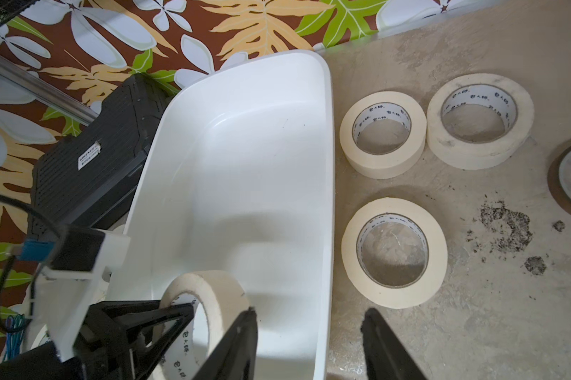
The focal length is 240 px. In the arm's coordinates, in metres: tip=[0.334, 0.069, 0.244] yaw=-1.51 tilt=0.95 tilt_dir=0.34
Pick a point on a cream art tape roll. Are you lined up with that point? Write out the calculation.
Cream art tape roll: pixel (394, 106)
Going straight down, the gripper lands at: (375, 312)
Gap right in the image ≈ 0.058 m
Gap up in the image ≈ 0.253 m
Image right, in the arm's axes = (cos(yaw), sin(yaw)) = (cos(-1.51), sin(-1.51)) = (0.061, -0.998)
Image up, in the arm's axes = (-sin(yaw), cos(yaw)) = (0.998, 0.061)
Move = gap right × image right + gap up × image up = 0.058 × (0.061, -0.998) + 0.253 × (0.998, 0.061) = (0.256, -0.042) m
Goal = tip + move = (0.334, 0.069) + (0.256, -0.042) = (0.590, 0.027) m
Distance to move = √(0.256² + (-0.042)²) = 0.259 m
Lined up (within 0.02 m)? 0.259 ≥ 0.02, so no
